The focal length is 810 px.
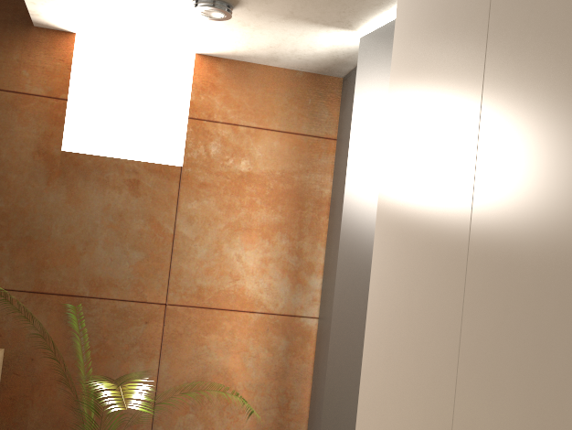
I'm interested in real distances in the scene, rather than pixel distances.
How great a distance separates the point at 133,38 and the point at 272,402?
1998 millimetres

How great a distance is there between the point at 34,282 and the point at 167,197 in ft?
2.54

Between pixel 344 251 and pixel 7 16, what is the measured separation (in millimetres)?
2091

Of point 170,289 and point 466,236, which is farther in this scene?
point 170,289

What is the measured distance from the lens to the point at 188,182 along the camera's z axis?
4248 millimetres

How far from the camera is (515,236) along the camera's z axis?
1728 millimetres

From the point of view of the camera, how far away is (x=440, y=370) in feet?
6.70

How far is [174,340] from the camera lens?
165 inches

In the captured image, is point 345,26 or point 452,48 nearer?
point 452,48

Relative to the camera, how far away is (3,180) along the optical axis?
13.4ft

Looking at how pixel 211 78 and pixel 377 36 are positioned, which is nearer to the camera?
pixel 377 36

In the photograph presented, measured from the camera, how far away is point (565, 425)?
4.73ft

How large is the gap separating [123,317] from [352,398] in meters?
1.43

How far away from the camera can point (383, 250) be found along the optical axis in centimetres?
264

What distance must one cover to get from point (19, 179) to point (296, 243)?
1.43m

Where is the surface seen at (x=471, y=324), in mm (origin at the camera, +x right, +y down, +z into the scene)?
(440, 260, 1898)

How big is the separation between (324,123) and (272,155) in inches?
13.4

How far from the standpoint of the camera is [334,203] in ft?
14.0

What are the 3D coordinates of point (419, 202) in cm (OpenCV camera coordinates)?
(39, -4, 235)

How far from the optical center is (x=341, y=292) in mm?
3458

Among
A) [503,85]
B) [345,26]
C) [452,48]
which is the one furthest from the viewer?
[345,26]

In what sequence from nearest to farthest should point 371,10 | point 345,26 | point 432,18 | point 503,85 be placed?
point 503,85
point 432,18
point 371,10
point 345,26

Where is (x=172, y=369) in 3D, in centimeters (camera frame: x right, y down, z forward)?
(-58, 79, 417)
